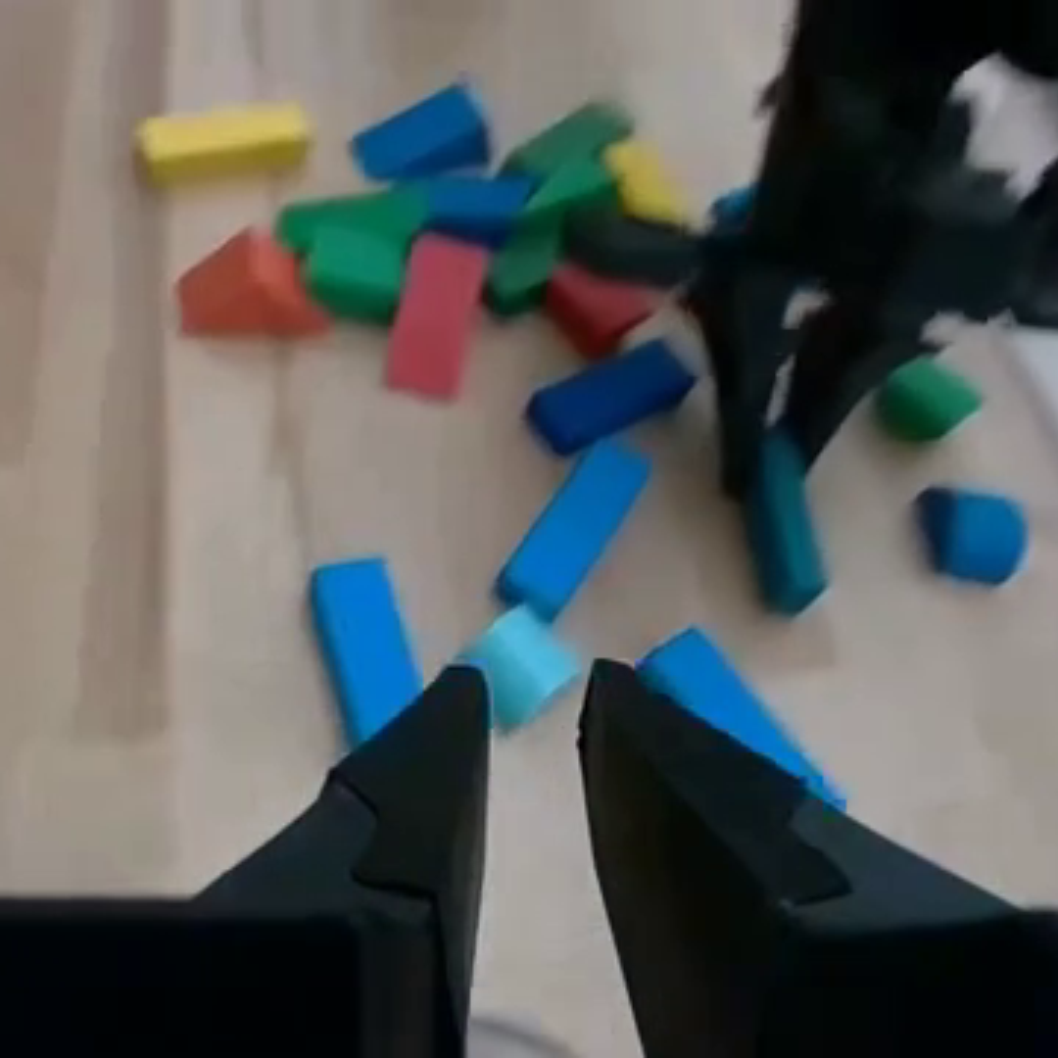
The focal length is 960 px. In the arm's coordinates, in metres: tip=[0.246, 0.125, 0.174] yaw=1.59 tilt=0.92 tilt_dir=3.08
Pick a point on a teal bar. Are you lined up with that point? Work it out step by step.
Teal bar: pixel (777, 530)
Spot straight below the gripper: (422, 949)
Error right in the image ≈ 0.126 m
Error up in the image ≈ 0.144 m
Image right, in the arm's axes = (cos(yaw), sin(yaw)) = (cos(1.59), sin(1.59)) = (-0.019, 1.000)
Image up, in the arm's axes = (-sin(yaw), cos(yaw)) = (-1.000, -0.019)
Move = error right × image right + error up × image up = 0.126 × (-0.019, 1.000) + 0.144 × (-1.000, -0.019) = (-0.146, 0.123) m
New position = tip + move = (0.246, 0.125) + (-0.146, 0.123) = (0.100, 0.248) m
Distance to move = √((-0.146)² + 0.123²) = 0.191 m
Lined up (within 0.02 m)? 0.191 ≥ 0.02, so no
